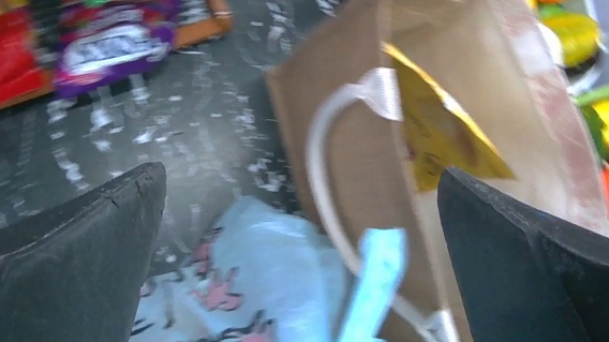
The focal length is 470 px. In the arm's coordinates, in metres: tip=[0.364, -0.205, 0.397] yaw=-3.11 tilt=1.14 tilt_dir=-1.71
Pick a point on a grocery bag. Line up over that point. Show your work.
Grocery bag: at (263, 309)
Spot straight below the gripper: (185, 214)
Gap right in the image ≈ 0.042 m
Gap up in the image ≈ -0.073 m
Image right, in the arm's axes = (cos(yaw), sin(yaw)) = (cos(-3.11), sin(-3.11)) = (-1.000, -0.032)
Image up, in the arm's axes = (-sin(yaw), cos(yaw)) = (0.032, -1.000)
Move = gap right × image right + gap up × image up = 0.042 × (-1.000, -0.032) + (-0.073) × (0.032, -1.000) = (-0.044, 0.072) m
Target = tip + move = (0.364, -0.205) + (-0.044, 0.072) = (0.320, -0.133) m
Length of the move = √((-0.044)² + 0.072²) = 0.084 m
Already lined up (within 0.02 m)? 0.084 ≥ 0.02, so no
